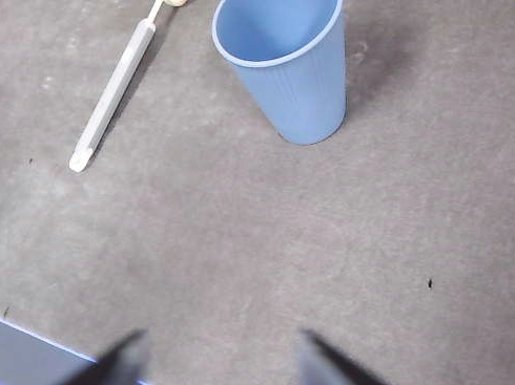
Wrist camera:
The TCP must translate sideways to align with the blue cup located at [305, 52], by 4.7cm right.
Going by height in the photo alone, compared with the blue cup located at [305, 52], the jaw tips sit lower.
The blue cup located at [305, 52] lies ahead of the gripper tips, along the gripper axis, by 17.6cm.
